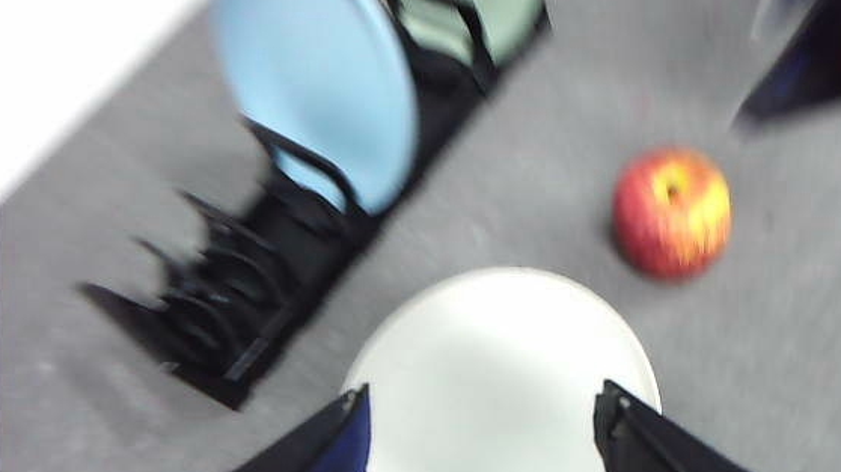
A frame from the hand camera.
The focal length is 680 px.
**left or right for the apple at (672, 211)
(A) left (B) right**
(B)

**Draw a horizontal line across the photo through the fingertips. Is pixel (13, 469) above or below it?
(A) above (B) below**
(B)

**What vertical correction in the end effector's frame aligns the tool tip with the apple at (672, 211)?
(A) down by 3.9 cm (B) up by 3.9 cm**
(A)

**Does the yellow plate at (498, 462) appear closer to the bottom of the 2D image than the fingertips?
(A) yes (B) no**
(A)

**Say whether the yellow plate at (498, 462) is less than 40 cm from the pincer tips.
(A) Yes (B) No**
(A)

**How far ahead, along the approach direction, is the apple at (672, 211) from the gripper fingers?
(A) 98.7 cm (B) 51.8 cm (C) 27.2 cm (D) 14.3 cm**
(C)

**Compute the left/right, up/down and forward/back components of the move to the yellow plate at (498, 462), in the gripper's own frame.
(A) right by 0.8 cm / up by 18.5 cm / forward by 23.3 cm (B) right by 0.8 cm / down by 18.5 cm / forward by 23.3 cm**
(B)

